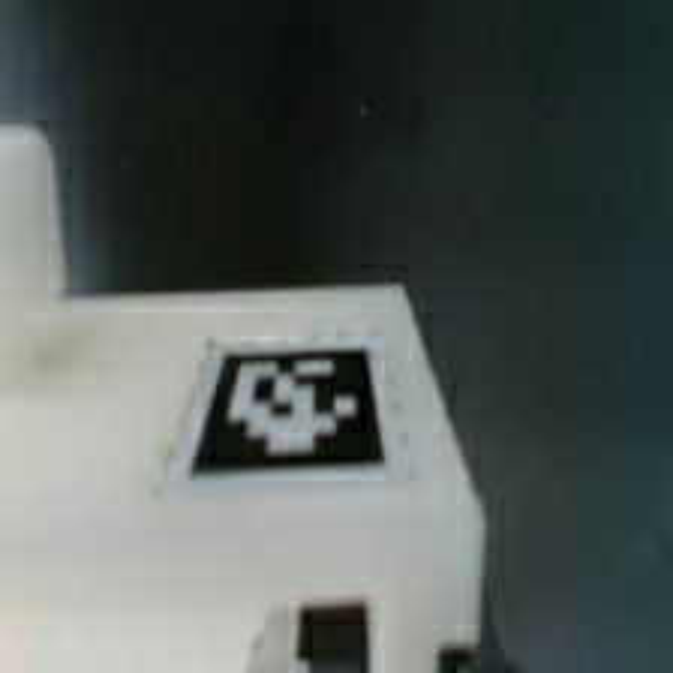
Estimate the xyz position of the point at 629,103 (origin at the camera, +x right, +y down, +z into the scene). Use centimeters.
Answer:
(7.6, -3.4, 12.6)

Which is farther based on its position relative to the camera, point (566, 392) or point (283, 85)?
point (566, 392)

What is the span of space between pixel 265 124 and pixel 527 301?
78mm

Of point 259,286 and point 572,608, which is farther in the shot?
point 572,608

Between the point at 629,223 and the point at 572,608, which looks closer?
the point at 629,223

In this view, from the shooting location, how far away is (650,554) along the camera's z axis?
0.155m

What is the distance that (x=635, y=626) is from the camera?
0.161m

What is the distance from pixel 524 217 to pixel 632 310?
38 millimetres

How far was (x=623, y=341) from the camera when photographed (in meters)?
0.139

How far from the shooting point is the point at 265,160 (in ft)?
0.405

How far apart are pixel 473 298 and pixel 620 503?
0.211ft

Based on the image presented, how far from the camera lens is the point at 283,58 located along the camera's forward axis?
11.9 cm

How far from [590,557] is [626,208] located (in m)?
0.064

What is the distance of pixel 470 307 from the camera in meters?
0.135

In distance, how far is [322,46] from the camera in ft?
0.389

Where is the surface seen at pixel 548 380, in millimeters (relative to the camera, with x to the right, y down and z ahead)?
(61, 8, 140)

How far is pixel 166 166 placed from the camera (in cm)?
12.2

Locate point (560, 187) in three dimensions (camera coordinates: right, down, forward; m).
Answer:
(0.059, -0.022, 0.129)

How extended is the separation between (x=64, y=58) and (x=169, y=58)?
0.083 ft

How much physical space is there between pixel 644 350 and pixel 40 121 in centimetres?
16.9

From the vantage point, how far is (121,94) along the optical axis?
11.8 cm
